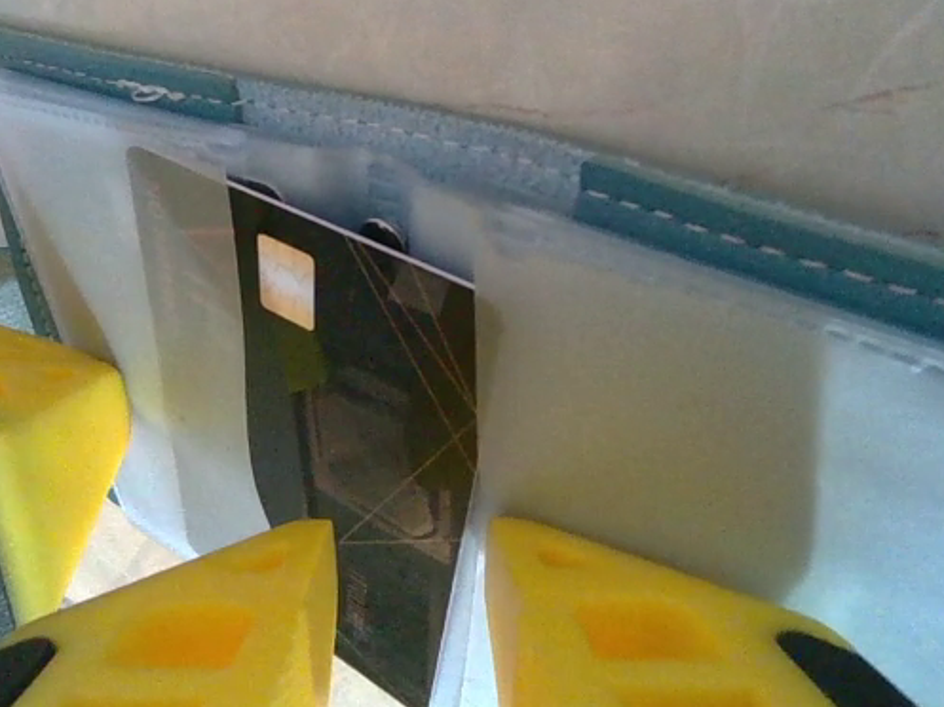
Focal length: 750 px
With zero at the image's left edge, would a horizontal ruler reading at the pale card at pixel 188,348 exceed one at the dark card at pixel 369,428?
No

To get rid of the pale card at pixel 188,348 with a single half-width crop, which side should I cut away, left or right?
Left

